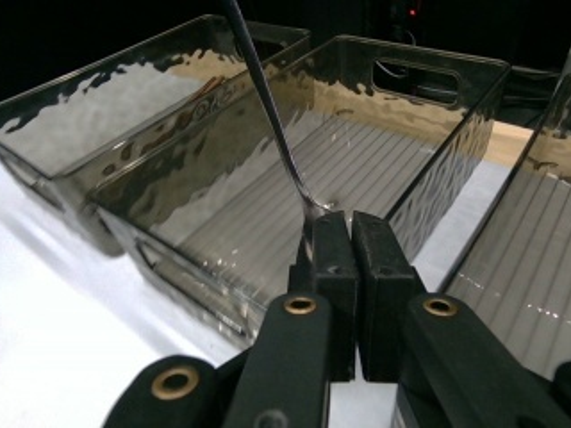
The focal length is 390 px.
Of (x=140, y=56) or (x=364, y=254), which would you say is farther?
(x=140, y=56)

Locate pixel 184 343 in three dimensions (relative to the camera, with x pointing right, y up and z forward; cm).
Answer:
(-5.9, -7.6, 23.3)

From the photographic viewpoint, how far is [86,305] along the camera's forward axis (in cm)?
26.5

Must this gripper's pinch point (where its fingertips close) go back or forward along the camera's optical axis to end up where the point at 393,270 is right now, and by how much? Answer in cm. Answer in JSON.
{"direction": "back", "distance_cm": 3.6}

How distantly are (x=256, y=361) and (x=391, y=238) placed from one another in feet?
0.15

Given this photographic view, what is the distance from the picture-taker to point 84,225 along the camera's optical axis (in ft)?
0.89

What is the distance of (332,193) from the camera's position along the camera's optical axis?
30.9cm

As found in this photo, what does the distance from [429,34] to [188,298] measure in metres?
1.69

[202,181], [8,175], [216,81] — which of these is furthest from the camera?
[216,81]

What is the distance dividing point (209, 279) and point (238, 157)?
15.7cm

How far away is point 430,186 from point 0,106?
0.34 metres

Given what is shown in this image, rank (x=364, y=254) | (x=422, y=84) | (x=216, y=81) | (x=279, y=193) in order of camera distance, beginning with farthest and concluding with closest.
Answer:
(x=422, y=84) → (x=216, y=81) → (x=279, y=193) → (x=364, y=254)

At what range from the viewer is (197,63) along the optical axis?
459mm

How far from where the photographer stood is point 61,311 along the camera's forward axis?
0.27 meters

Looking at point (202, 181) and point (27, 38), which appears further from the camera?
point (27, 38)

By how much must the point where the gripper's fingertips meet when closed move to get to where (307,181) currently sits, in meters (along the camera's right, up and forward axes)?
(0.003, 0.034, 0.212)

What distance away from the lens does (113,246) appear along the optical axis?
0.29 metres

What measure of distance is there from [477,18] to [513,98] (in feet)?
1.24

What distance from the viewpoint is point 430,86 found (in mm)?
1592

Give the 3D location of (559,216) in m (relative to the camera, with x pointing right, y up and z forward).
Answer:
(0.190, -0.002, 0.257)

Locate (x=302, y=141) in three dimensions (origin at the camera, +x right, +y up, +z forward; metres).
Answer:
(0.016, 0.068, 0.366)

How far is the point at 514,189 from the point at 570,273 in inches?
2.75

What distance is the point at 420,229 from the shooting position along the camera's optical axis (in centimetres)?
23.5

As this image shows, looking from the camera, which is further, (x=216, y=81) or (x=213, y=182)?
(x=216, y=81)

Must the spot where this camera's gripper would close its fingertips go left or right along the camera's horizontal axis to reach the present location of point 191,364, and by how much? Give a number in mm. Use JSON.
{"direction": "left", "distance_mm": 30}

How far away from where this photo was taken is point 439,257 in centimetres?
24.8

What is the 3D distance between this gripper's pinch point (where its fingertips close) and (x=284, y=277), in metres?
0.15
